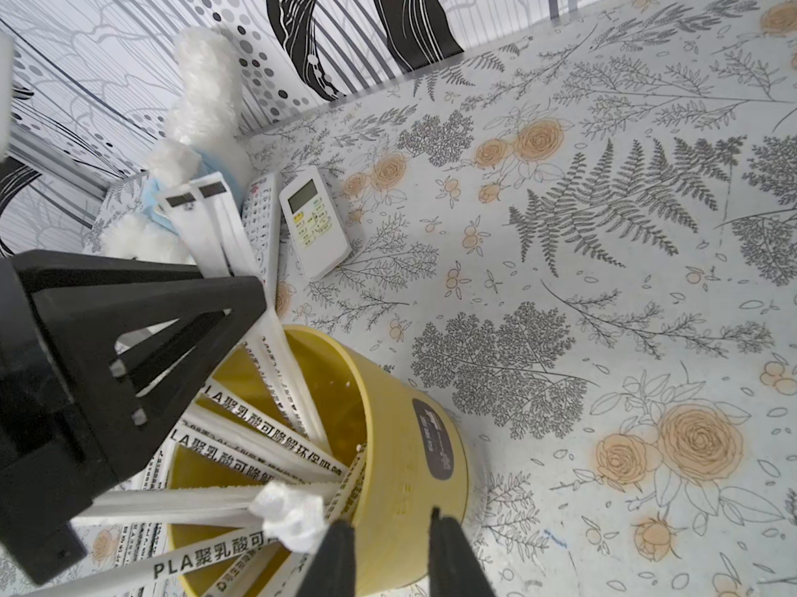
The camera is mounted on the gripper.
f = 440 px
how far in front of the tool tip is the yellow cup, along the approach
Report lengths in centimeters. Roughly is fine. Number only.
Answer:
8
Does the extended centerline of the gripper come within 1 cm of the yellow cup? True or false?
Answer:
false
